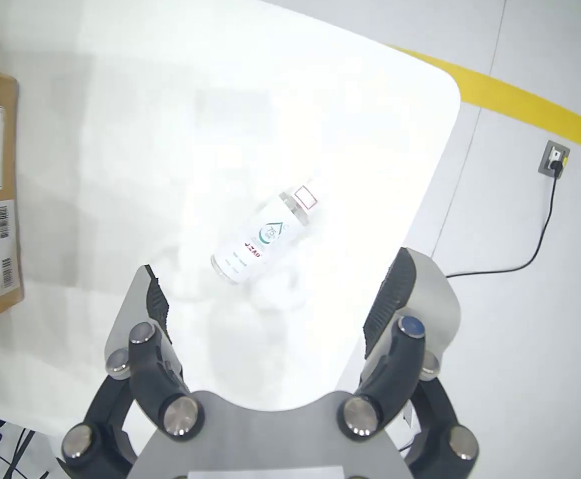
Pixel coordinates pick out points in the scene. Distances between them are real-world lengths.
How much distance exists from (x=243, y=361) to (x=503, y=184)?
1053 millimetres

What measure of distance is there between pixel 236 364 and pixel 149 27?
34.7 cm

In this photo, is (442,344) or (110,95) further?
(110,95)

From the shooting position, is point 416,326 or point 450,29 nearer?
point 416,326

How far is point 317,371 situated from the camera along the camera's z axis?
0.965 ft

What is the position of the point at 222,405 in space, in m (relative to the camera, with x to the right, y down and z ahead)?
(-0.017, 0.041, 0.058)

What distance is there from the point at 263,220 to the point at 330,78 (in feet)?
0.454

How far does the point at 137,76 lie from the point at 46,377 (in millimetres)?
375

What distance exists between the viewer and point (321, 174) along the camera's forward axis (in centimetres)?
23.1

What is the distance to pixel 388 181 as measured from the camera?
0.785 feet

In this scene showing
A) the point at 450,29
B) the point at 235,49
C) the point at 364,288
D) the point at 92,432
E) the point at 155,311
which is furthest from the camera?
the point at 450,29

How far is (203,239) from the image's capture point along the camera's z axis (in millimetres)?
241

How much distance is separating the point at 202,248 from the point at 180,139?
106 mm

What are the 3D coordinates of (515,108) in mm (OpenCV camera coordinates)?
(783, -455, 788)

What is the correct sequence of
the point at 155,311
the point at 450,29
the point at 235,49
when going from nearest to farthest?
1. the point at 155,311
2. the point at 235,49
3. the point at 450,29

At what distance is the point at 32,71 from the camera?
0.182 meters

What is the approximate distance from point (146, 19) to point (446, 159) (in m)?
0.907

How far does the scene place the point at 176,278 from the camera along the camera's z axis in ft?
0.823

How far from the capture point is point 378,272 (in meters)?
0.266

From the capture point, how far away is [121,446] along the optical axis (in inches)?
2.45

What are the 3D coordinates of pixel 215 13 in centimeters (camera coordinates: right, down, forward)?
(-6.1, -18.3, 18.2)

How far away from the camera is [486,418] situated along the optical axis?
1.191 m

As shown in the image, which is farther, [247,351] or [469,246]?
[469,246]
